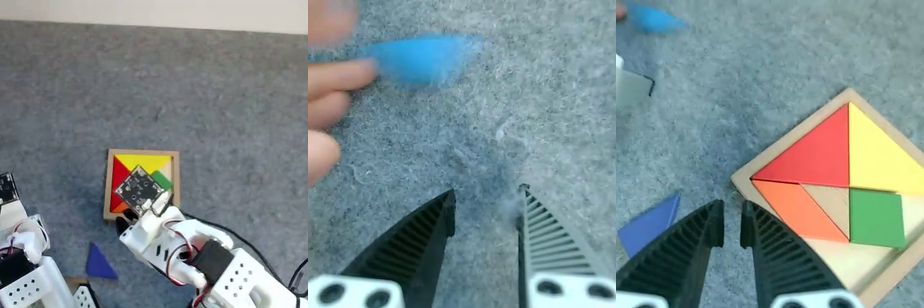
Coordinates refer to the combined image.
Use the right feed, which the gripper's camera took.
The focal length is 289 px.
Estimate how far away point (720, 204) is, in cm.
12.4
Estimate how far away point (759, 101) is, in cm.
23.9
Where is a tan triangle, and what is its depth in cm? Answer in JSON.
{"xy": [830, 202], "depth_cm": 19.9}
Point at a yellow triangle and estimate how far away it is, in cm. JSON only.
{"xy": [881, 155], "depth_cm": 20.9}
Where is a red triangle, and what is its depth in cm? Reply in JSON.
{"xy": [814, 157], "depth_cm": 21.0}
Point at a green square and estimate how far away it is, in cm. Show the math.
Location: (875, 219)
Edge pixels: (877, 190), (877, 245)
Size in the image = 245 - 190 = 55 px
Real size ~ 3.6 cm
Depth = focal length * real size / size in the image = 289 * 3.6 / 55 = 18.9 cm
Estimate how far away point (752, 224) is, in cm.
11.2
